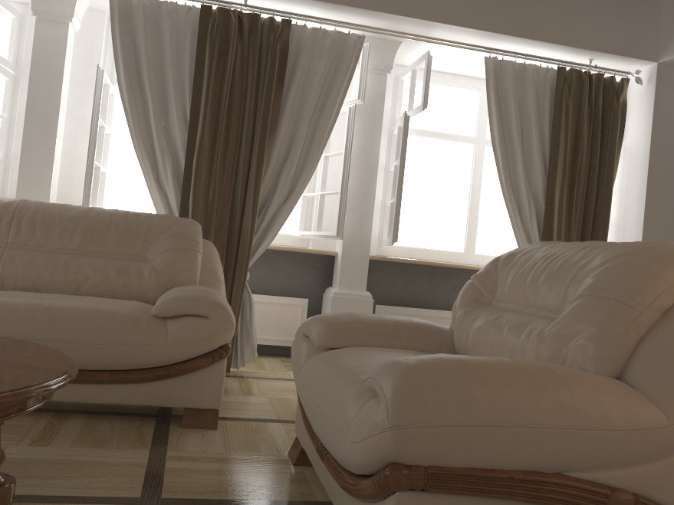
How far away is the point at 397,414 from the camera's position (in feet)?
4.54

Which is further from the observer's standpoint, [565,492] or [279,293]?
[279,293]

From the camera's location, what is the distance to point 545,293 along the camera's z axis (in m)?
2.03

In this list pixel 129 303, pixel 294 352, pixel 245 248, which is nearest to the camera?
pixel 294 352

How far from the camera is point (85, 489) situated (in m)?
2.05

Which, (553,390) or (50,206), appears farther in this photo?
(50,206)

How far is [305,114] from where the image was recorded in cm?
425

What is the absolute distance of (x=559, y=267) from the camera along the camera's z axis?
204 cm

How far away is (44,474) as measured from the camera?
213 centimetres

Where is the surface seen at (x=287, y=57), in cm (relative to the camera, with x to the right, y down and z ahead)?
(-31, -120, 418)

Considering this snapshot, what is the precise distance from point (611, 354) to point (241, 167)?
2.88 m

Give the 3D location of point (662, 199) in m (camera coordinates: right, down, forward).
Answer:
(2.22, -0.36, 4.62)

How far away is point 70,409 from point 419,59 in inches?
127

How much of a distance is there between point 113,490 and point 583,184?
12.1ft

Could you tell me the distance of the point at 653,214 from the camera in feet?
15.1

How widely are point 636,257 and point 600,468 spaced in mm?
581

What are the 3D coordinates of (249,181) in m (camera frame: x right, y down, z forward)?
(-0.53, -0.43, 4.15)

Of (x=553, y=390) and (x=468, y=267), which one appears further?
(x=468, y=267)

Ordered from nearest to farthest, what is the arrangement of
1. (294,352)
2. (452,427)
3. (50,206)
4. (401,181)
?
1. (452,427)
2. (294,352)
3. (50,206)
4. (401,181)

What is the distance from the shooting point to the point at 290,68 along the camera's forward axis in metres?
4.26

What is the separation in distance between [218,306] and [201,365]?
0.82 feet

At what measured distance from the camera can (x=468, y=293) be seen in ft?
8.00

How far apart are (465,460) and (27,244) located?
2.55m
